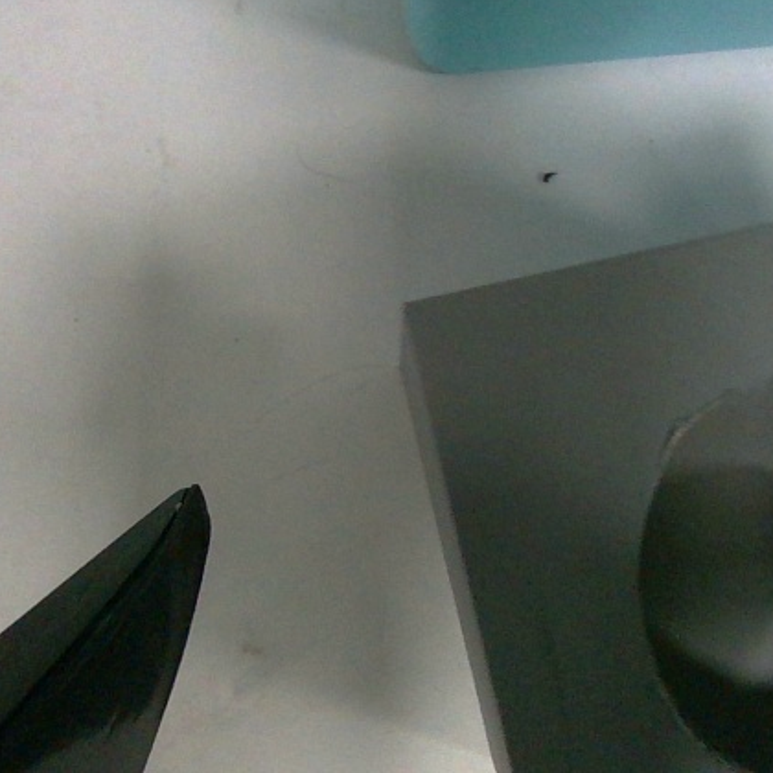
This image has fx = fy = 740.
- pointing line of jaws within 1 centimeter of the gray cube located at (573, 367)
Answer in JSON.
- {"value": false}
